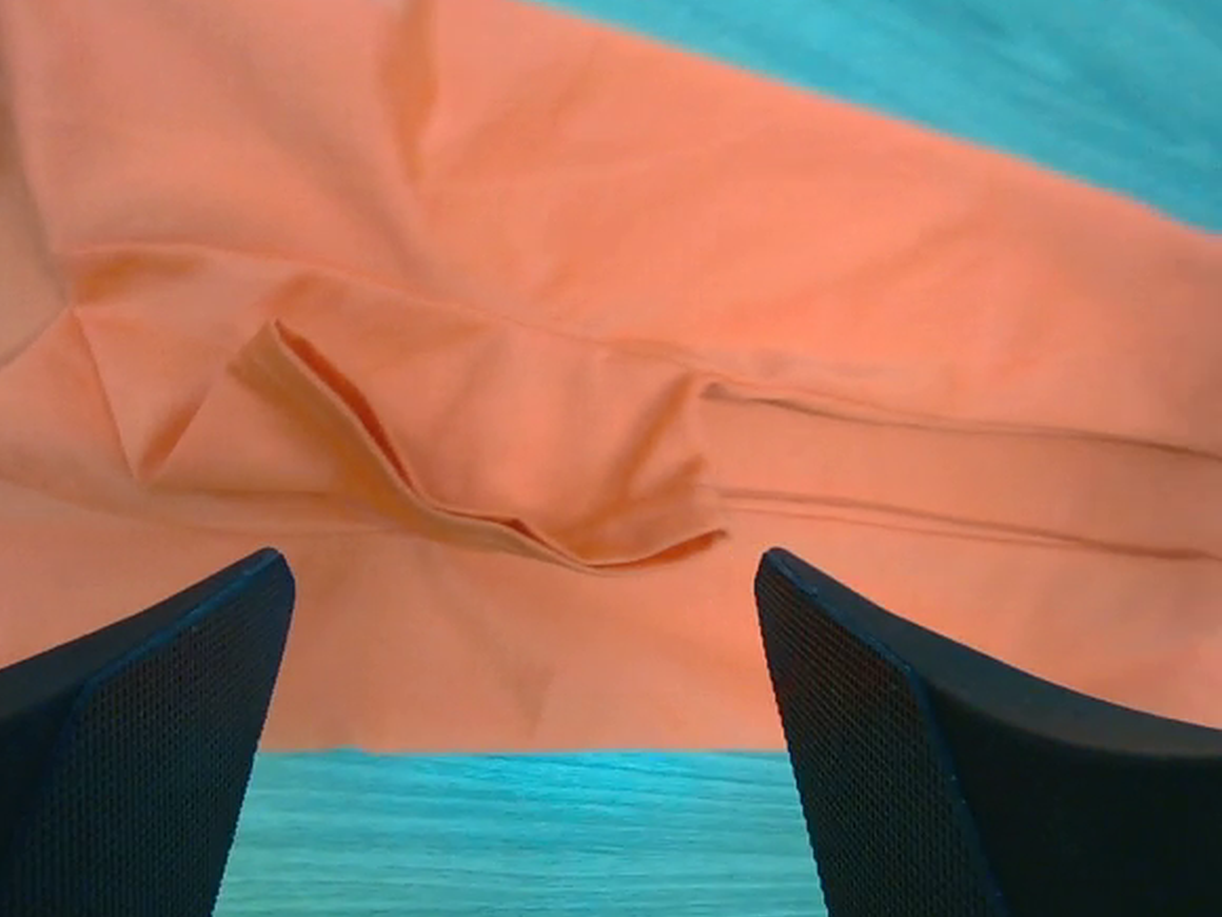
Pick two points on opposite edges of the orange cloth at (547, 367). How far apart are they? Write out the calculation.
True size ~ 23.7 cm
Edges: (547, 11), (547, 747)
Size in the image = 747 - 11 = 736 px
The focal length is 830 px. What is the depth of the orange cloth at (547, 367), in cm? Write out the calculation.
Depth = focal length * true size / size in the image = 830 * 23.7 / 736 = 26.7 cm
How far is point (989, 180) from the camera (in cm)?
31.7
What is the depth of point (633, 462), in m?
0.28
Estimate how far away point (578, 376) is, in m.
0.27
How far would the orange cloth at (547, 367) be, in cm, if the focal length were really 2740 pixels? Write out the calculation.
Depth = focal length * true size / size in the image = 2740 * 23.7 / 736 = 88.2 cm
